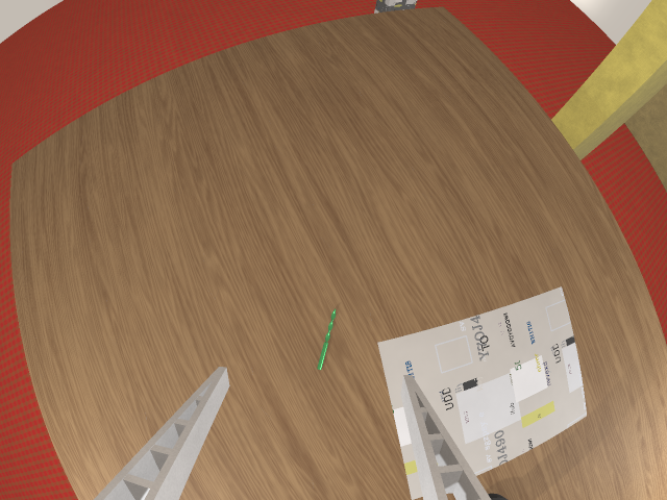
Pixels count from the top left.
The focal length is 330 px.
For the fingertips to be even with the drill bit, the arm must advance 20.3 cm.
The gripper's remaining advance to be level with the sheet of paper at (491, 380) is 19.4 cm.
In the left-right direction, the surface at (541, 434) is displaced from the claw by 29.3 cm right.
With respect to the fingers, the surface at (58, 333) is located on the left.
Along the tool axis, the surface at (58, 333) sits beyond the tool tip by 16.6 cm.
